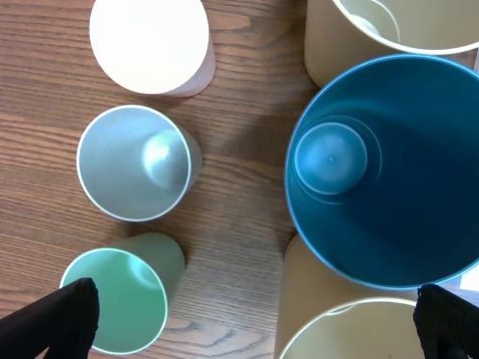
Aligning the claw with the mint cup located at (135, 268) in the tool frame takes 11.7 centimetres left and 13.6 centimetres down.
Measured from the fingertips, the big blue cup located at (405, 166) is 15.9 centimetres away.
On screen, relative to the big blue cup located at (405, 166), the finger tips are lower.
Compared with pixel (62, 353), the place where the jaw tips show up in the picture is higher.
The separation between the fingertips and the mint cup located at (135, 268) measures 24.4 centimetres.
